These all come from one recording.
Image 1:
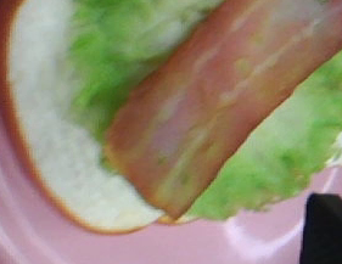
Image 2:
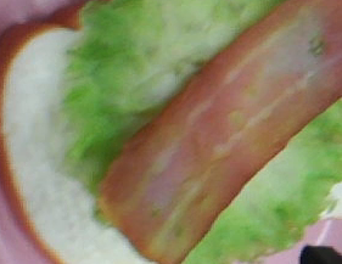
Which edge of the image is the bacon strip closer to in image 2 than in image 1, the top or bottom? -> bottom
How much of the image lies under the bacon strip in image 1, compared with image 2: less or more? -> more
